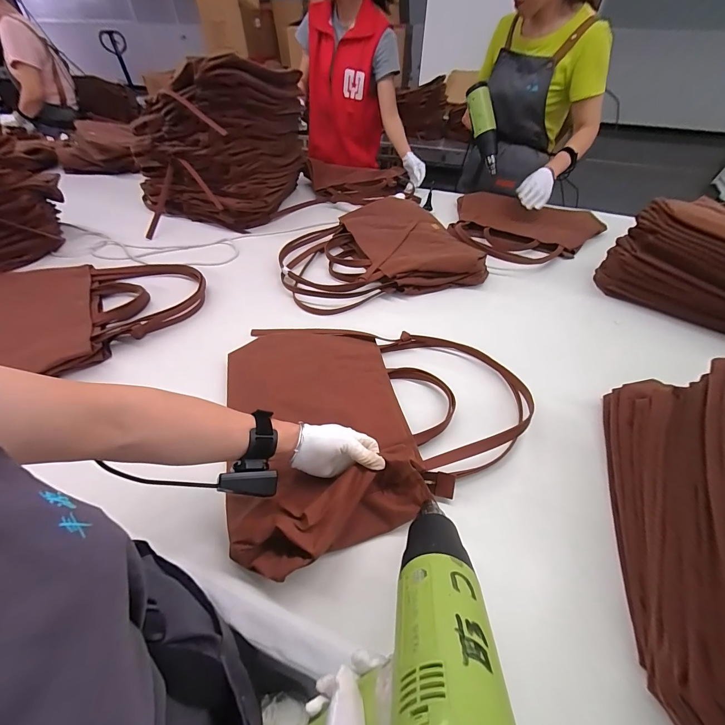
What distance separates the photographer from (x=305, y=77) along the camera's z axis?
1227mm

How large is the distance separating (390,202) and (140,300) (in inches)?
30.17

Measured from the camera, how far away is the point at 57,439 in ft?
0.88

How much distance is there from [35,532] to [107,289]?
2.508 feet

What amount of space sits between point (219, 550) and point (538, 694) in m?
0.40

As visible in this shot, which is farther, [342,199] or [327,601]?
[342,199]

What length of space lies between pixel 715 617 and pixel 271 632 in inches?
16.90

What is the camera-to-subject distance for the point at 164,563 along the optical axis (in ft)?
1.26

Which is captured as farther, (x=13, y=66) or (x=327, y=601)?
(x=13, y=66)

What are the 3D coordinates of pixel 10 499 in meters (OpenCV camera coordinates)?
(-0.194, 0.075, 0.177)

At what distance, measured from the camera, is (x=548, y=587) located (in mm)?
427

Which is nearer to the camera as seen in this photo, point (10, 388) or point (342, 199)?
point (10, 388)

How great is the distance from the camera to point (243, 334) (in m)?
0.71

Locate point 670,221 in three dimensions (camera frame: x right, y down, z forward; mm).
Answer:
(644, -294, 675)

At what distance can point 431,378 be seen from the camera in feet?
1.96

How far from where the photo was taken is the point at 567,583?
43.1 centimetres

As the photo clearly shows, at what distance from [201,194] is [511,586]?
1179mm

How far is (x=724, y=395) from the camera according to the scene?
0.39 meters

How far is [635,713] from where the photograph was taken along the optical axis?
338mm

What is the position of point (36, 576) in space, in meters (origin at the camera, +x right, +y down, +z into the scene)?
(-0.165, 0.108, 0.163)

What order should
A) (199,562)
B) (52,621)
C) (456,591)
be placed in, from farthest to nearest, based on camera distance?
(199,562), (456,591), (52,621)

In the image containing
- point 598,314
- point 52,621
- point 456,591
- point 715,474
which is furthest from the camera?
point 598,314

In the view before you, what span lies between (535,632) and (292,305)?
709mm
